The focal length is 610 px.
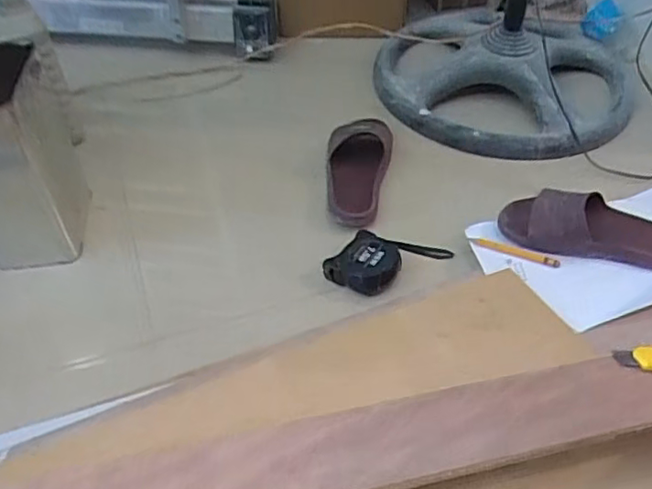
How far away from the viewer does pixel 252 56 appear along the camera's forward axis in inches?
45.19

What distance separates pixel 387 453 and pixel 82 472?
242 millimetres

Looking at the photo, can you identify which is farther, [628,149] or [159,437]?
[628,149]

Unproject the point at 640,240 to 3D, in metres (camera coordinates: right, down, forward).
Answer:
(0.406, -0.005, 0.758)

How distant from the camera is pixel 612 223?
76.5cm

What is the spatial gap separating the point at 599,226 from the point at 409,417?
0.406 metres

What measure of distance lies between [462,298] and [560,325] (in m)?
0.120

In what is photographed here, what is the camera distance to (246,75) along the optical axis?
1.161 metres

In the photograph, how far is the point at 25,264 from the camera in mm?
837

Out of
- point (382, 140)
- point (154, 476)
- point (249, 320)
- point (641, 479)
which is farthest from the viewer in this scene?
point (382, 140)

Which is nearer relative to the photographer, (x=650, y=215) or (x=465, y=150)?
(x=650, y=215)

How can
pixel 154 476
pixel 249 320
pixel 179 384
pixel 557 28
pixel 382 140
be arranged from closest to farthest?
pixel 154 476 → pixel 179 384 → pixel 249 320 → pixel 382 140 → pixel 557 28

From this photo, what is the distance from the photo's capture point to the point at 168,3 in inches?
46.96

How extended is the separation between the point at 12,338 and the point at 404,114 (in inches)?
27.12

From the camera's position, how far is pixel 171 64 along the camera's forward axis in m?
1.243

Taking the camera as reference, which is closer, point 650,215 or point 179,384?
point 179,384

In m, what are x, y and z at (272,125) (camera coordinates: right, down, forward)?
(-0.105, -0.235, 1.218)

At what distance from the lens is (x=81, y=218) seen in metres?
0.875

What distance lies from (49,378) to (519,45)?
0.884 meters

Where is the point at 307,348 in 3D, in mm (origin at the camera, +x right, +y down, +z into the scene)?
(-21, 117, 683)

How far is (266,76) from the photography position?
3.888 feet

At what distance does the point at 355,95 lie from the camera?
4.058 ft

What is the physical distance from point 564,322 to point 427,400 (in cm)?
26.8
